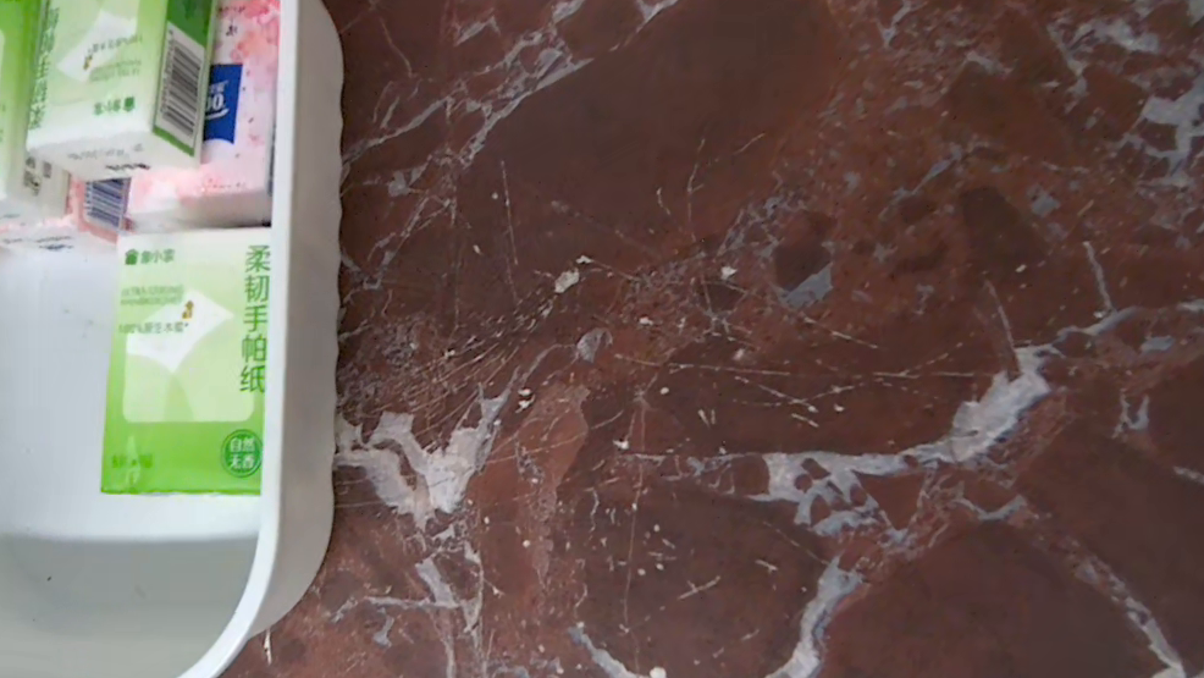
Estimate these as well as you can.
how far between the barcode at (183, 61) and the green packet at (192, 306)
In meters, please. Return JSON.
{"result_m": 0.080}
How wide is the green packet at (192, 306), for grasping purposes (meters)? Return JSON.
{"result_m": 0.047}
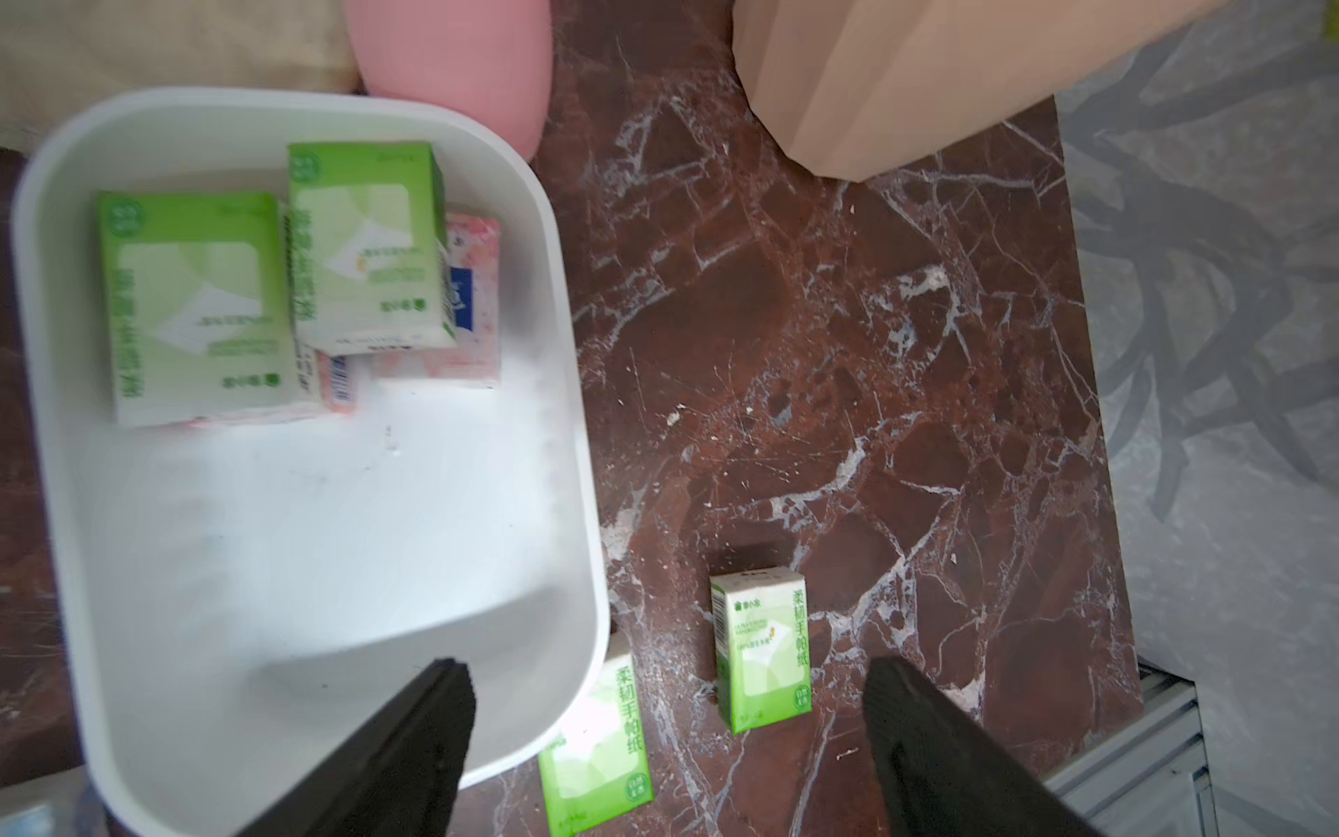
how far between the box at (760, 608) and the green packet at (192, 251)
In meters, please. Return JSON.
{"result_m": 0.282}
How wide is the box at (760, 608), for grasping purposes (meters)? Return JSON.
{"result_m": 0.054}
